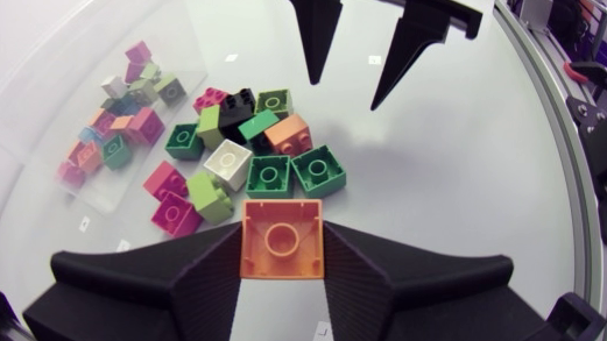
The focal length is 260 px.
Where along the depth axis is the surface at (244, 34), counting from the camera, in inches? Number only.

14.8

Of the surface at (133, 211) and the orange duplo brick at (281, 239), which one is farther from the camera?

surface at (133, 211)

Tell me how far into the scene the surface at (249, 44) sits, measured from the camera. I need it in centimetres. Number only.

35.1

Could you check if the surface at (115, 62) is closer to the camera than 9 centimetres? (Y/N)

N.

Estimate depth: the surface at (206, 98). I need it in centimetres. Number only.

26.8

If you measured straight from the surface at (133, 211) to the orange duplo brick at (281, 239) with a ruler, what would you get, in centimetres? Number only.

20.9

